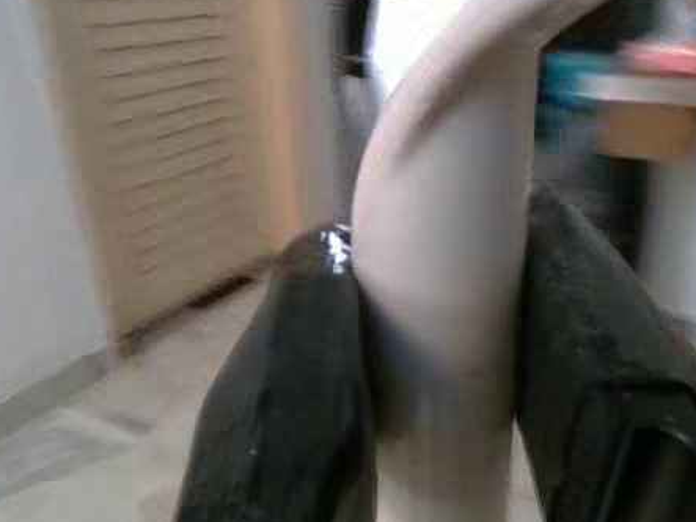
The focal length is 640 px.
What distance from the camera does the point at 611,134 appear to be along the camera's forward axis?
91.0 cm

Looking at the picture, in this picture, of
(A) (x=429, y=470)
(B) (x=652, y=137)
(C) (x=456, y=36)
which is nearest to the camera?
(C) (x=456, y=36)

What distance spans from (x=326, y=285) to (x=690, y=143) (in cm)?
96.3

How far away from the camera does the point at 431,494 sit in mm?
88

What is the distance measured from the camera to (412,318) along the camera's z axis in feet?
0.235

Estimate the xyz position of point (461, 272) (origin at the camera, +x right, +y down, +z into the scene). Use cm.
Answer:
(1.2, 0.1, 6.8)

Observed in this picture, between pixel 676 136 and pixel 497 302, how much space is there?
3.096ft

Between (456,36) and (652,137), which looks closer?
(456,36)

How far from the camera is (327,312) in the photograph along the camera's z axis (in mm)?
68

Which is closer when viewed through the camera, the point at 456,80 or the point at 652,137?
the point at 456,80

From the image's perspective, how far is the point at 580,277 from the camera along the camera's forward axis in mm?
68

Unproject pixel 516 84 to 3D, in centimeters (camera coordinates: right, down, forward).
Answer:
(1.6, -1.7, 6.2)

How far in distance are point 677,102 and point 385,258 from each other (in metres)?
0.917

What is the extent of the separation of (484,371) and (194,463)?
0.034 m

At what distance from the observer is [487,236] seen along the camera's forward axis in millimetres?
67

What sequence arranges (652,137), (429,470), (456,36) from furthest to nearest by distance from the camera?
1. (652,137)
2. (429,470)
3. (456,36)

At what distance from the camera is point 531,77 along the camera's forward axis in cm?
6.3

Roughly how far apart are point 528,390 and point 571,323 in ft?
0.041

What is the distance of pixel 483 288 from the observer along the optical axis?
7.0 centimetres

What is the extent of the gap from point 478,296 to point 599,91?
92.3cm

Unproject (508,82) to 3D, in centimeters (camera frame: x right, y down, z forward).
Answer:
(1.6, -1.7, 6.1)

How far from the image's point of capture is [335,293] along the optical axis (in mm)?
70
